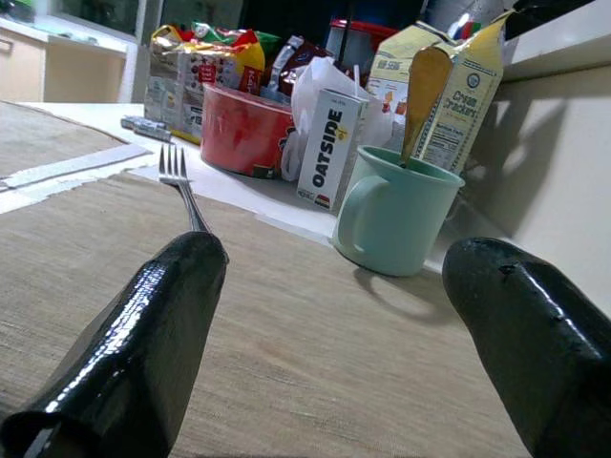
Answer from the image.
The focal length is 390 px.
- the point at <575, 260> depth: 28.3 cm
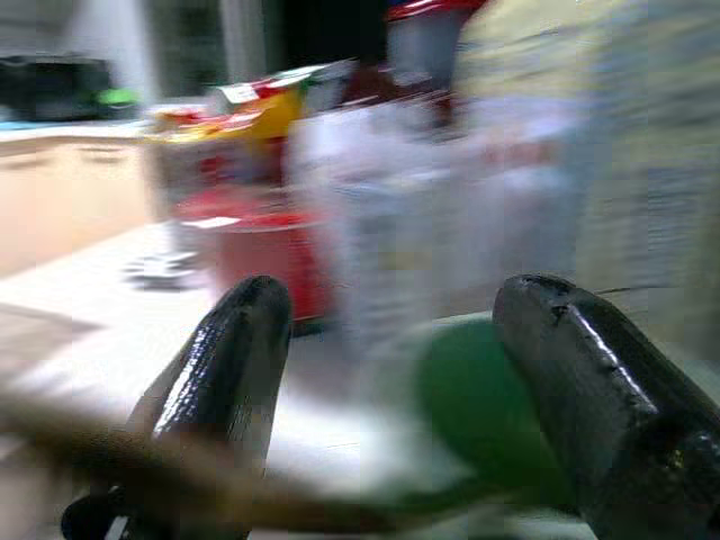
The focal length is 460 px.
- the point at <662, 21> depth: 16.8 cm
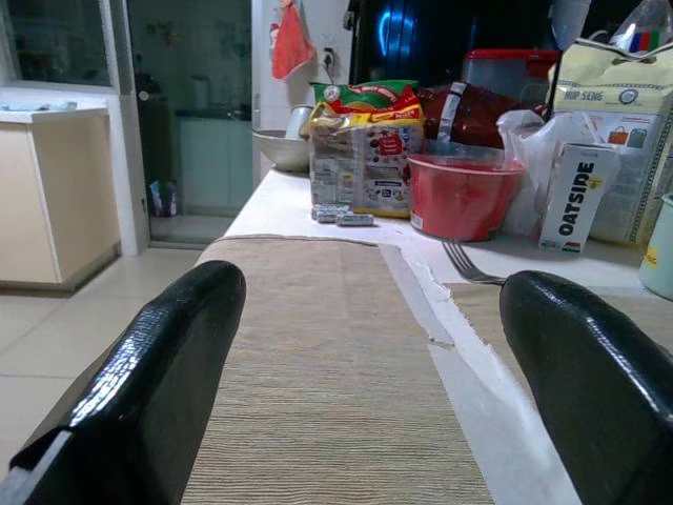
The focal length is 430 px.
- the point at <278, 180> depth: 72.0 cm
